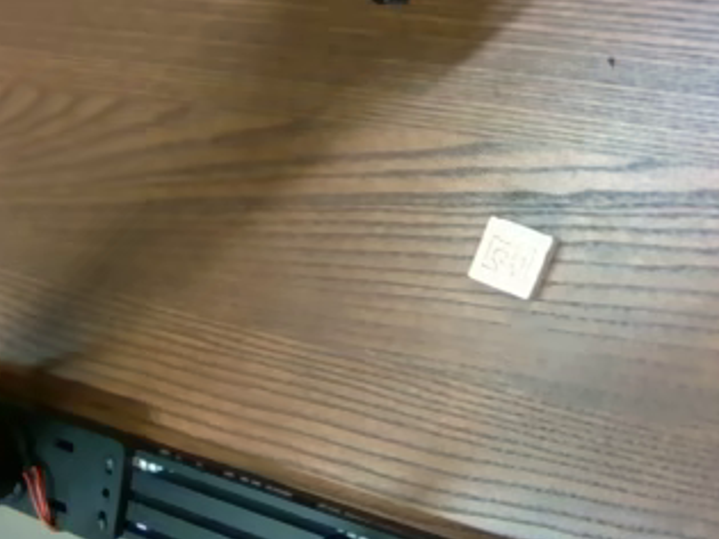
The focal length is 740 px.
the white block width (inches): 1.2
